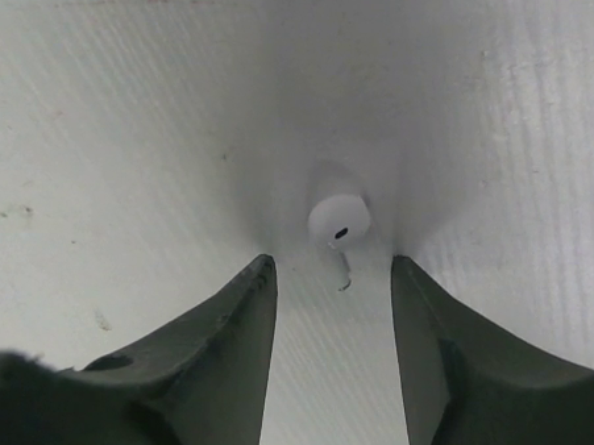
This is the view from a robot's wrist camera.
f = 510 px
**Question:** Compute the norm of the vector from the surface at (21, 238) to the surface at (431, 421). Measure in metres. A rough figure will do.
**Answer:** 0.15

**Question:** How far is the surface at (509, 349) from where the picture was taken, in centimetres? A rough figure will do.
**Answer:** 8

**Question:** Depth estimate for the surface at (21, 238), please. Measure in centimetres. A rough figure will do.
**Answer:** 17

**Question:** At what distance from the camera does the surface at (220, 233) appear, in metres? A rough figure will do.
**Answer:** 0.16

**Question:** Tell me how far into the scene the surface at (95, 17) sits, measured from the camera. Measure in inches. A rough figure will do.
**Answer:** 5

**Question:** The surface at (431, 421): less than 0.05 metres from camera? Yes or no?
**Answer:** No.

